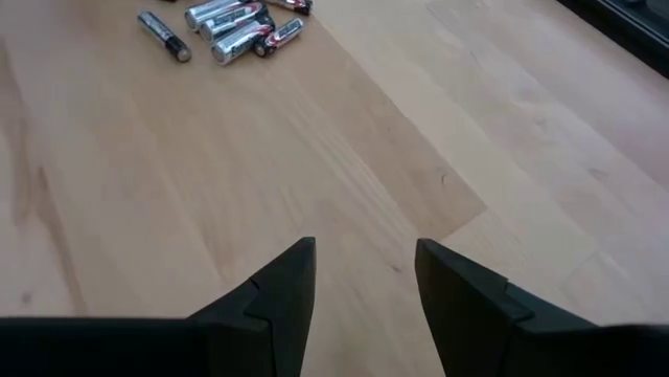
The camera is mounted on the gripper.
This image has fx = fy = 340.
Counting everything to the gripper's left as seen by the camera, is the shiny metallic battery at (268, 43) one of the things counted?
yes
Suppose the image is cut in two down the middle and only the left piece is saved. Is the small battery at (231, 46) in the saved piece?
yes
